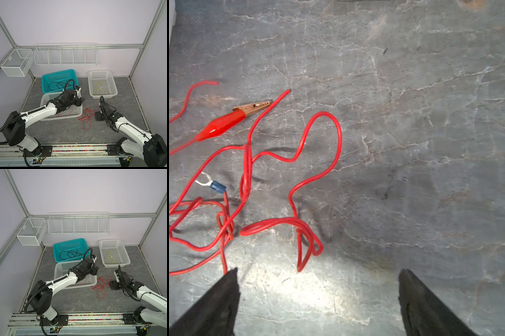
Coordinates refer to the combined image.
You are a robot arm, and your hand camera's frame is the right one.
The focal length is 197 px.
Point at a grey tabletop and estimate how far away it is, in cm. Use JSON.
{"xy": [460, 152], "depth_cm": 14.9}
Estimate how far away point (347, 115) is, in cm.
16.6
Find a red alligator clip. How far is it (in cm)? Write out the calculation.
Location: (224, 123)
Edges: (197, 139), (259, 102)
Apparent size = sqrt((259 - 197)**2 + (139 - 102)**2) = 72 px
True size ~ 6.0 cm
Depth = focal length * true size / apparent size = 197 * 6.0 / 72 = 16.4 cm
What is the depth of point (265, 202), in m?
0.171
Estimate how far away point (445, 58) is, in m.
0.158
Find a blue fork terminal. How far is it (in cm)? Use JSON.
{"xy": [217, 185], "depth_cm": 16.5}
